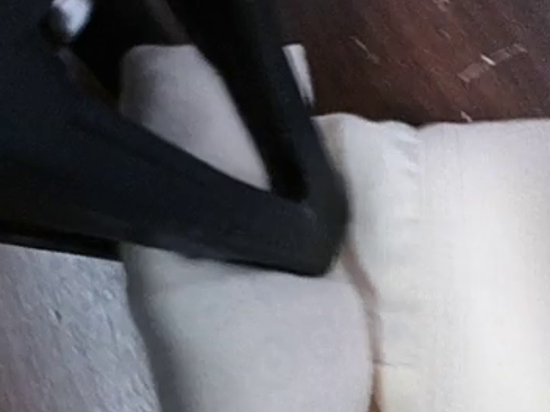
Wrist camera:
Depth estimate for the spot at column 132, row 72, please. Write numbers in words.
Nine centimetres
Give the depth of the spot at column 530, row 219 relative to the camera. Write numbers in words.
Ten centimetres
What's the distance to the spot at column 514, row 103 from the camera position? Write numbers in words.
Eleven centimetres
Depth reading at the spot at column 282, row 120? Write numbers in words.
Eight centimetres
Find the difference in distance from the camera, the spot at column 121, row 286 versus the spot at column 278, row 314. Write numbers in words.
Four centimetres
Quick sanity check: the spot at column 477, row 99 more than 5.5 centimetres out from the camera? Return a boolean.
True
